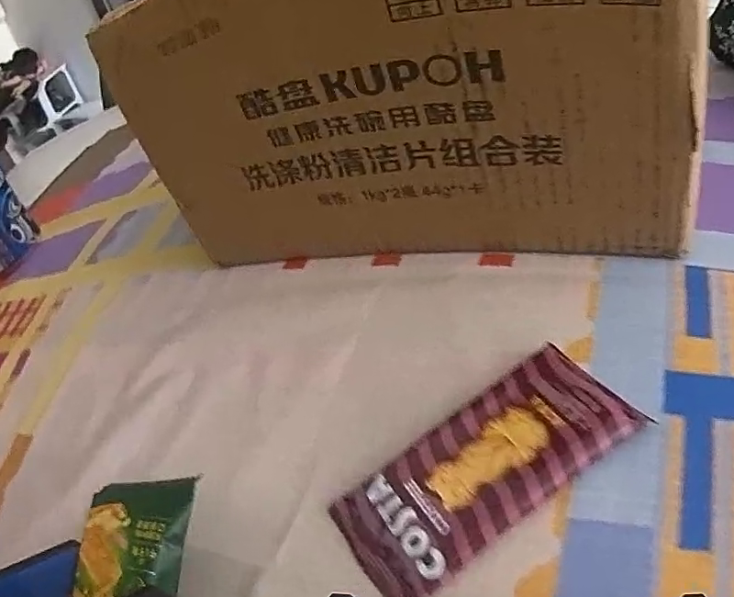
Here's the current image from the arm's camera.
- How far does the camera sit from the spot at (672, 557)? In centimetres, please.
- 12.2 cm
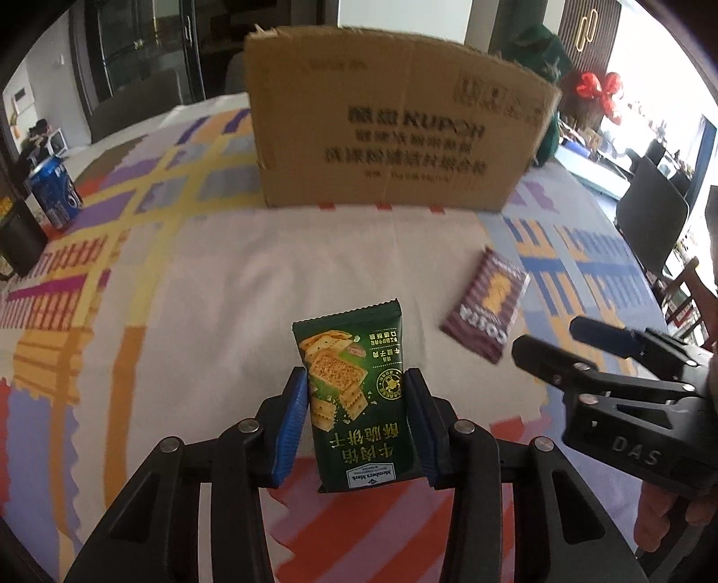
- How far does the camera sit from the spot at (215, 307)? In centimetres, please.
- 17.0 cm
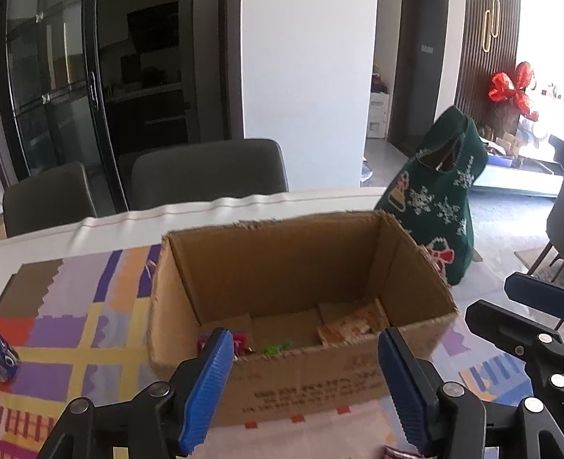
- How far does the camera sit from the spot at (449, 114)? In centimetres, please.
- 35.4 cm
